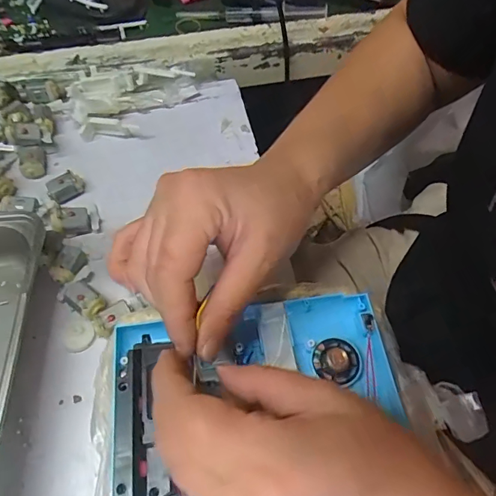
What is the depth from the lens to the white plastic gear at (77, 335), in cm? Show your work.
Edge pixels: (78, 317), (78, 353)
Physical span parallel to the image plane: about 2.5 cm
Span in pixels = 353 - 317 = 36 px
Focal length: about 420 px
Distance = focal length * physical span / span in pixels = 420 * 2.5 / 36 = 29.2 cm
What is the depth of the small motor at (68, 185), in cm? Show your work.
Edge pixels: (48, 196), (81, 178)
Physical span parallel to the image plane: about 3.2 cm
Span in pixels = sqrt((81 - 48)^2 + (196 - 178)^2) = 38 px
Distance = focal length * physical span / span in pixels = 420 * 3.2 / 38 = 35.4 cm
